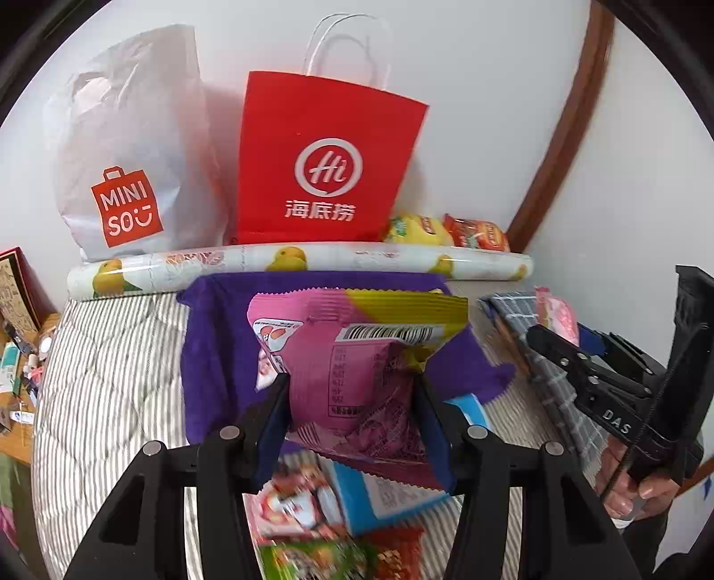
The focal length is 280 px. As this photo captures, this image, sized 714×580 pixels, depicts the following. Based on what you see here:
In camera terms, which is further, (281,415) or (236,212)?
(236,212)

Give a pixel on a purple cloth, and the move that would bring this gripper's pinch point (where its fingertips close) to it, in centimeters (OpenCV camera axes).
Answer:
(214,357), offset (-13.3, 1.1, 11.0)

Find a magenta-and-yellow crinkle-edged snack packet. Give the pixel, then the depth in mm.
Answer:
(357, 357), 98 mm

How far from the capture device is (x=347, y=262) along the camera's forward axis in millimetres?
365

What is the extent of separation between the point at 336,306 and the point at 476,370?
27.7 cm

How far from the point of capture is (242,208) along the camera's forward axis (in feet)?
1.06

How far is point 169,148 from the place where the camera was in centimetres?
20.2

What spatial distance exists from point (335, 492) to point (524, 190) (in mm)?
777

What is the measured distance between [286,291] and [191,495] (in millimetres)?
260

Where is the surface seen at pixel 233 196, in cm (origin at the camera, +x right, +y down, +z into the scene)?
(-17.5, -16.7, 35.3)

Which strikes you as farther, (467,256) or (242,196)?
(467,256)

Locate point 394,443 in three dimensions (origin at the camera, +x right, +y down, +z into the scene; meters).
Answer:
(0.017, 0.055, 0.102)

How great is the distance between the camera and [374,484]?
0.17 m

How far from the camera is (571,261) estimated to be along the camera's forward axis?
530 millimetres

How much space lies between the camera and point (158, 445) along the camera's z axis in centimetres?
6.0

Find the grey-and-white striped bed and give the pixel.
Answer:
[112, 379]

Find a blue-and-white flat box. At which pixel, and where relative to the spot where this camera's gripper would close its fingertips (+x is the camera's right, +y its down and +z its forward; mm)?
[384, 495], offset (23, 101, 36)

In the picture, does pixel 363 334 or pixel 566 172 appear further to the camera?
pixel 566 172

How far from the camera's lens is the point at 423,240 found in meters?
0.48

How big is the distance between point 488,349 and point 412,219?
0.27m

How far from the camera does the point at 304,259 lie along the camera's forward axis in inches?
13.31
